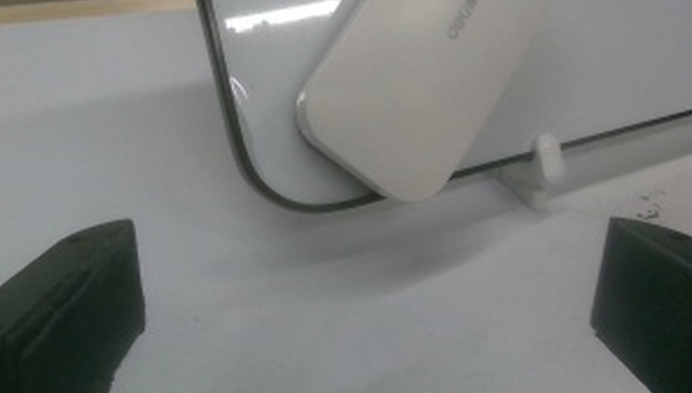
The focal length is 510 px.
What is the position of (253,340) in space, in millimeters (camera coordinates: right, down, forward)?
(-34, 52, 180)

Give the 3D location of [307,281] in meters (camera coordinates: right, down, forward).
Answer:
(-0.016, 0.034, 0.201)

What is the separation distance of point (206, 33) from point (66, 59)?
7.62 inches

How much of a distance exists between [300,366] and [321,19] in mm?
124

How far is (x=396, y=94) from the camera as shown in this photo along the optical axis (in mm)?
182

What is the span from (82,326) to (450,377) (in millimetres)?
139

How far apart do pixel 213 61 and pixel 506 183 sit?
0.15m

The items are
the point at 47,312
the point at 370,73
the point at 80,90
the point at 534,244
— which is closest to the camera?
the point at 47,312

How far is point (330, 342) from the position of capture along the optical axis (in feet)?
0.60

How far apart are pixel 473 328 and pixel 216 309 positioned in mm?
98

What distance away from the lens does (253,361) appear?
175mm

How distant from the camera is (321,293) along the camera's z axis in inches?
7.80

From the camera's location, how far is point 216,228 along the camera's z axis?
22.0 cm

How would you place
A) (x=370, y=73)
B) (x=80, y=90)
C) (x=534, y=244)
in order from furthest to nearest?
1. (x=80, y=90)
2. (x=534, y=244)
3. (x=370, y=73)

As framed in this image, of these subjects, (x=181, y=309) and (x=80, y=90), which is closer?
(x=181, y=309)

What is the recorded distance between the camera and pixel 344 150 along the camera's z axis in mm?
176

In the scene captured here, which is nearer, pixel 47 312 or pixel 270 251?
pixel 47 312

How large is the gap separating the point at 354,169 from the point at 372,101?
0.03m

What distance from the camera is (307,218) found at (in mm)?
226

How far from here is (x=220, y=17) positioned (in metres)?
0.17

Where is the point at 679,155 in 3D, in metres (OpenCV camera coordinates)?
(0.186, -0.023, 0.294)

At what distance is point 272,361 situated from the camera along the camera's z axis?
176 millimetres
